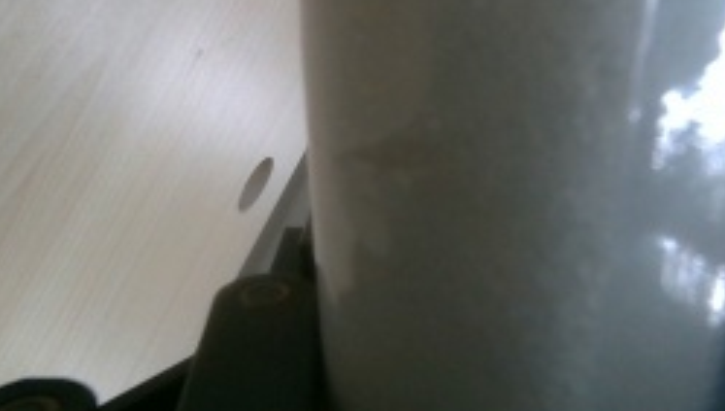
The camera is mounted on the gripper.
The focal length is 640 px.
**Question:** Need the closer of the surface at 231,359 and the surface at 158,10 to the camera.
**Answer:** Out of the surface at 231,359 and the surface at 158,10, closest to the camera is the surface at 231,359.

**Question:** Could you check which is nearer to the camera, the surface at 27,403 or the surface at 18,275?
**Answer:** Of the surface at 27,403 and the surface at 18,275, the camera is closer to the surface at 27,403.

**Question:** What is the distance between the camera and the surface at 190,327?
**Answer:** The camera sees the surface at 190,327 at a depth of 56.4 cm.

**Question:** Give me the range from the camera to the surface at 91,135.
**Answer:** The picture puts the surface at 91,135 at a depth of 28.3 cm.

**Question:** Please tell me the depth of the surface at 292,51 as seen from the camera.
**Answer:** The z-distance from the camera to the surface at 292,51 is 45.2 cm.

